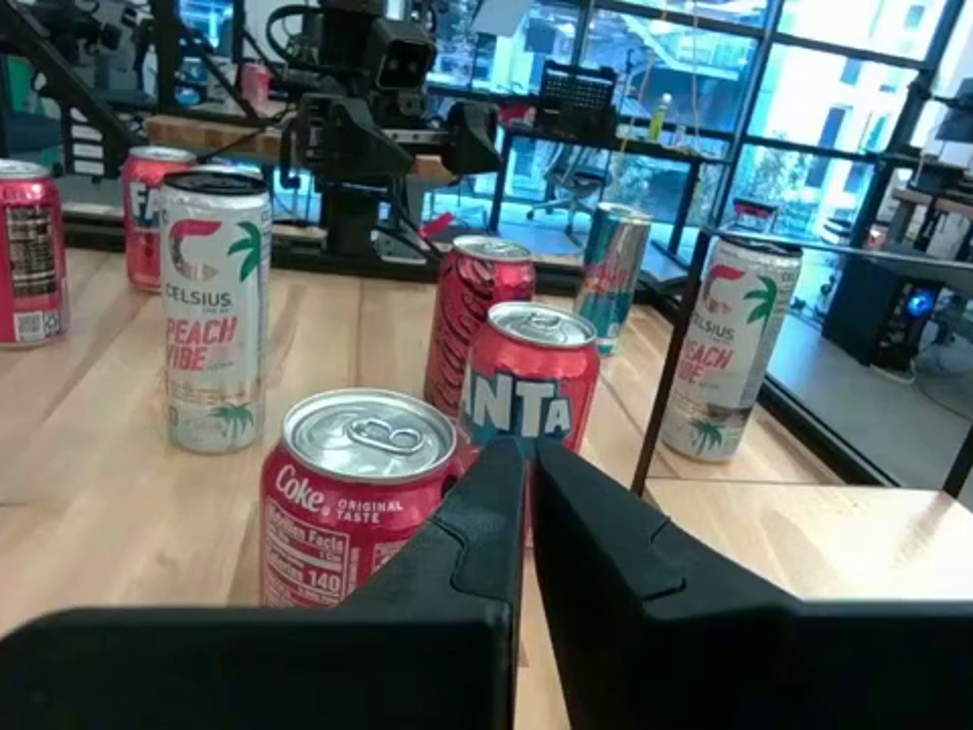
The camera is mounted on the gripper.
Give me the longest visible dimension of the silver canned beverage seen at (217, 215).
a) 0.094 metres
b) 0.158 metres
b
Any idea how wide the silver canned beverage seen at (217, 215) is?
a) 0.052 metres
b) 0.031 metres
a
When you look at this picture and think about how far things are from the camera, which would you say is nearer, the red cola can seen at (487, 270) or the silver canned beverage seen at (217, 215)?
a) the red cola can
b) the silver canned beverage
b
